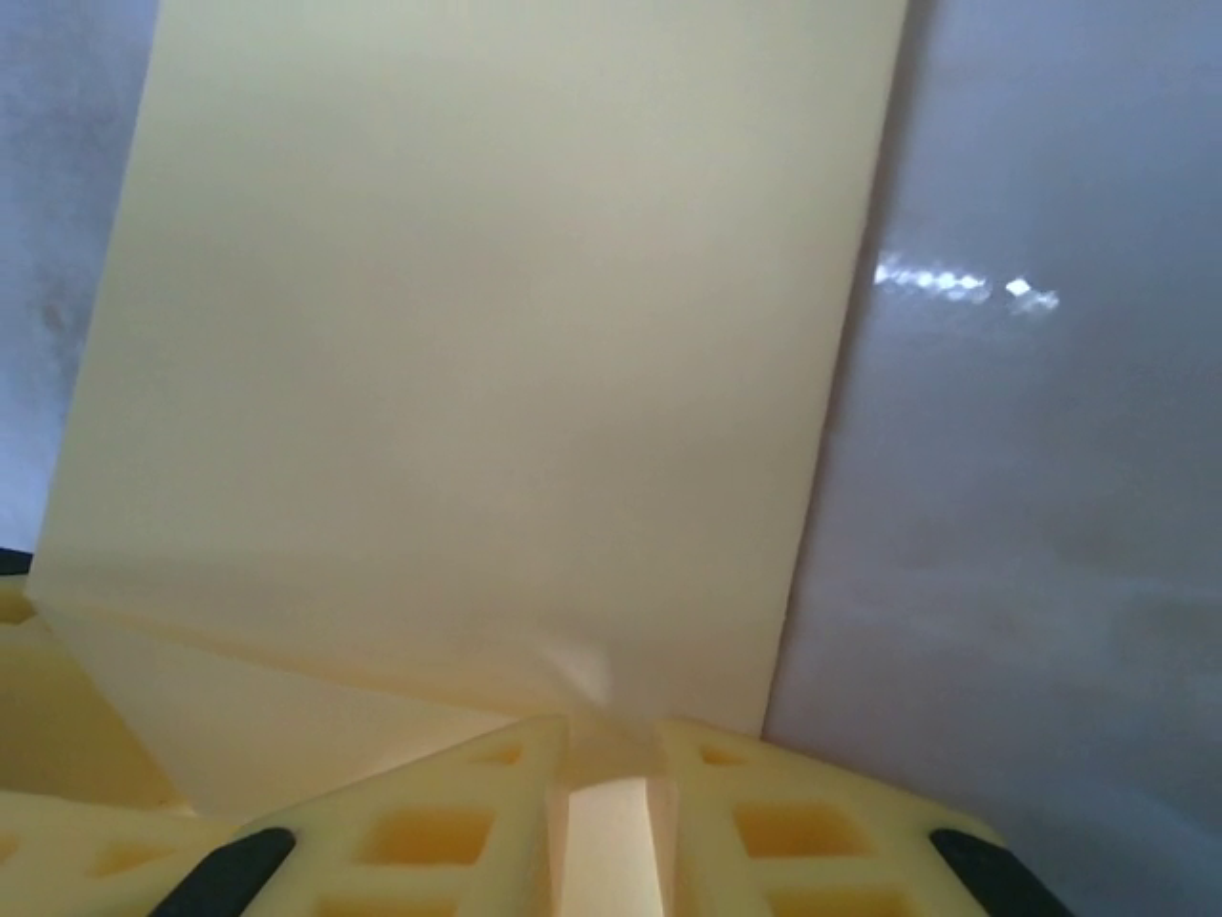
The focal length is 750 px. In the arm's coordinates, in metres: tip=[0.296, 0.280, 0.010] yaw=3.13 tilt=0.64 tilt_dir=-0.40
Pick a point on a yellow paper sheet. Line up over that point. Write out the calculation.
Yellow paper sheet: at (455, 377)
Where the gripper would land: (617, 750)
Offset right in the picture ~ -0.021 m
Offset up in the picture ~ 0.046 m
Picture right, in the arm's axes = (cos(yaw), sin(yaw)) = (cos(3.13), sin(3.13)) = (-1.000, 0.012)
Picture up, in the arm's axes = (-sin(yaw), cos(yaw)) = (-0.012, -1.000)
Move = offset right * picture right + offset up * picture up = -0.021 * (-1.000, 0.012) + 0.046 * (-0.012, -1.000) = (0.020, -0.046) m
Target = tip + move = (0.296, 0.280) + (0.020, -0.046) = (0.316, 0.234) m
Length of the move = sqrt(0.020**2 + (-0.046)**2) = 0.050 m
Already lined up (within 0.02 m)? 0.050 >= 0.02, so no
